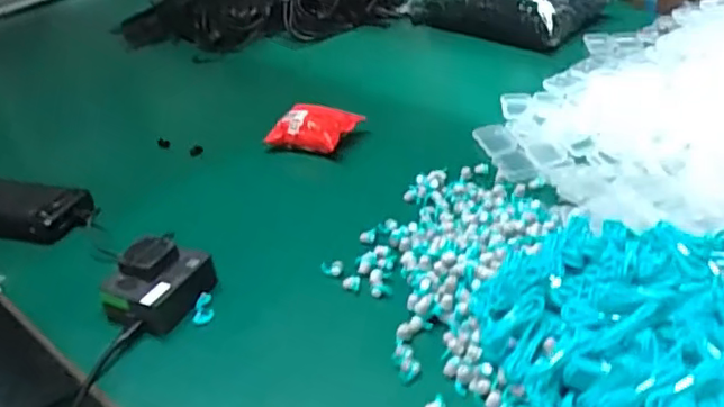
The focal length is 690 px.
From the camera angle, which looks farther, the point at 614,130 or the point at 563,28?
the point at 563,28

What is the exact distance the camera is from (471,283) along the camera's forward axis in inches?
20.92

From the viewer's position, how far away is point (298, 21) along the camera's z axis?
1.162 m

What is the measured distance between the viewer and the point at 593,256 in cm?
50.9

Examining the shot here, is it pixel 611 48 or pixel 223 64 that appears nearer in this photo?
pixel 611 48

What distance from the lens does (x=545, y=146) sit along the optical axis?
743mm

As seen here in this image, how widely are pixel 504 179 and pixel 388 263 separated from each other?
0.180 m

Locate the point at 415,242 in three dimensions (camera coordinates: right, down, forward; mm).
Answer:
(50, 36, 638)

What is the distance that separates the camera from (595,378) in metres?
0.414

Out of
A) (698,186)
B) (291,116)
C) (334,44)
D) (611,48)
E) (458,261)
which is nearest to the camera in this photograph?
(458,261)

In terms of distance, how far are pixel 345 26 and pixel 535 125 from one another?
50.7 cm

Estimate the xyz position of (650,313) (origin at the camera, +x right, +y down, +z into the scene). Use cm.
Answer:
(17.8, 6.8, 42.4)

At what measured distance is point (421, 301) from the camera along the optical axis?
552 mm

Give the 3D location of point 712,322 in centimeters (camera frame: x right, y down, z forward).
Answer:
(21.8, 7.4, 42.6)

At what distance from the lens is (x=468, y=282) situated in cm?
53.7

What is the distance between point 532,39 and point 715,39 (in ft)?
0.814

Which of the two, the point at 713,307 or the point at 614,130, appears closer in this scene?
the point at 713,307

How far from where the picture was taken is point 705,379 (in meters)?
0.379

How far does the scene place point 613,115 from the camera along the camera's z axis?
0.775 metres

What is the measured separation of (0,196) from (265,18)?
560mm

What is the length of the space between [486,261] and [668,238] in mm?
136

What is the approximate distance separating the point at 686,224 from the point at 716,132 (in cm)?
18.0

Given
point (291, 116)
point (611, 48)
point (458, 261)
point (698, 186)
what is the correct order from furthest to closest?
1. point (611, 48)
2. point (291, 116)
3. point (698, 186)
4. point (458, 261)
